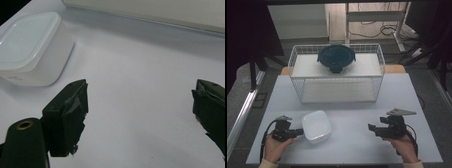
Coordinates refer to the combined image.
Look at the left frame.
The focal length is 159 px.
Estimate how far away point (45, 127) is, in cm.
6.7
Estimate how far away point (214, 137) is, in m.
0.081
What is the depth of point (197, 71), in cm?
21.0
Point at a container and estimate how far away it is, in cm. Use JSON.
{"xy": [27, 44], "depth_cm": 24.1}
